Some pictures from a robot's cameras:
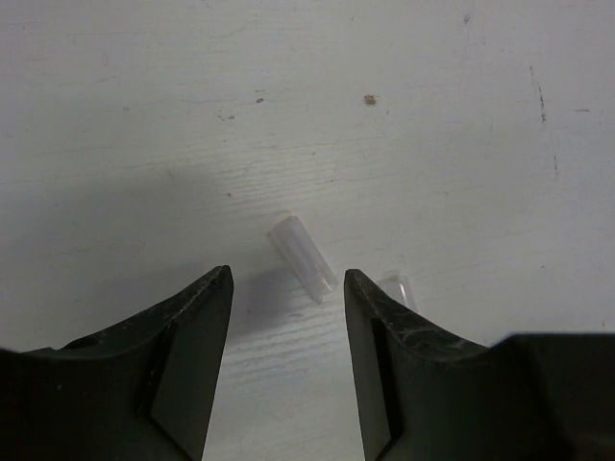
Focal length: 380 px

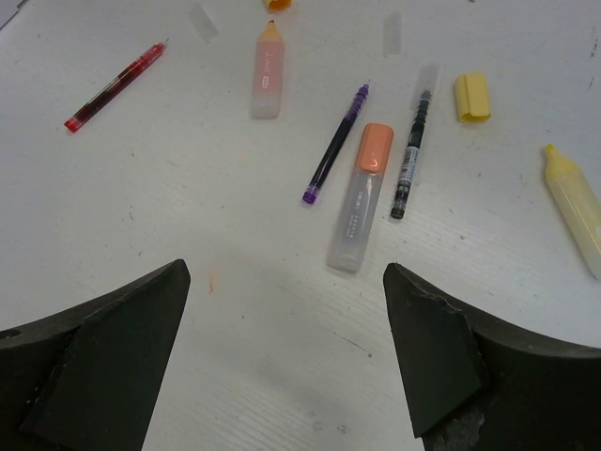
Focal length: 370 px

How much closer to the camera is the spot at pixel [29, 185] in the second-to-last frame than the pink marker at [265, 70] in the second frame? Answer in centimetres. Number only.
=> 16.2
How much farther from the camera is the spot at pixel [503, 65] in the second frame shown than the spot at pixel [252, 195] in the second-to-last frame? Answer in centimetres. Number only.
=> 13.5
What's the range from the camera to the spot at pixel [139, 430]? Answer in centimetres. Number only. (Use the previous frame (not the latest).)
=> 6.9
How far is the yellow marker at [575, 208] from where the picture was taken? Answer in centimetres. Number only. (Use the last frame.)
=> 25.3
